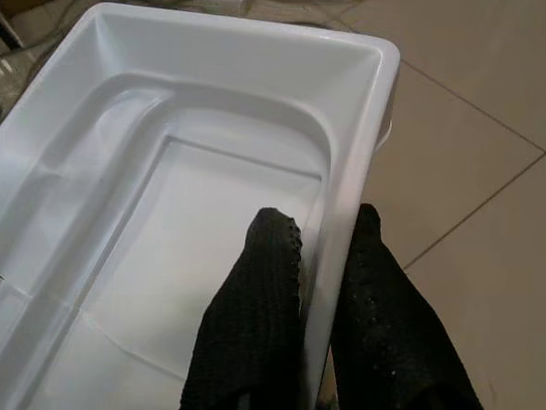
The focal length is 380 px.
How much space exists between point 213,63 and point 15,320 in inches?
4.03

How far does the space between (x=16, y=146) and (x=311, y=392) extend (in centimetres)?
12.1

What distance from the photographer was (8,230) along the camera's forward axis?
123 millimetres

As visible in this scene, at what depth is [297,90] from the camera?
11.5 centimetres

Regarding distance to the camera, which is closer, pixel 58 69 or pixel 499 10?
pixel 58 69

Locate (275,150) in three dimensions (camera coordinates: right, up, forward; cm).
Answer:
(0.1, 1.9, 13.1)

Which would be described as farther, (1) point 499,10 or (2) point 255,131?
(1) point 499,10

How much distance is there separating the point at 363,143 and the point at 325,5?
965 mm

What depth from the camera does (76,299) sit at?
0.420 feet

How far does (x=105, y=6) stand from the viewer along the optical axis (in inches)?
4.94

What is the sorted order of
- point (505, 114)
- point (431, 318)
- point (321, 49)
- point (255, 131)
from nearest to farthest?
1. point (431, 318)
2. point (321, 49)
3. point (255, 131)
4. point (505, 114)

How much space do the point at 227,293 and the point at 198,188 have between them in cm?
7.4

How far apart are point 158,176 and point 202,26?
55 mm

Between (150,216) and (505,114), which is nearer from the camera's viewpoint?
(150,216)

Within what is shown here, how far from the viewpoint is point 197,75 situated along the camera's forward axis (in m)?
0.128

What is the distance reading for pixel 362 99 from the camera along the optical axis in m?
0.101

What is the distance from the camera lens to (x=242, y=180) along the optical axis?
0.132 m

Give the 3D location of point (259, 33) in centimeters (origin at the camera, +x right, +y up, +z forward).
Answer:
(-0.4, 4.9, 10.7)

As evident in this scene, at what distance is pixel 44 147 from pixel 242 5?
93.4 cm

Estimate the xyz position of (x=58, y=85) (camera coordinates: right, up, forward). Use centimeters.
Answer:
(-7.3, 4.1, 12.9)

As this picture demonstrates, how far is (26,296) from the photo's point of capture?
12.2 centimetres

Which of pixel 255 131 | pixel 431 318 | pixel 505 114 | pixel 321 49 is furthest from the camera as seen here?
pixel 505 114

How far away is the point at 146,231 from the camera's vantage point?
133 millimetres
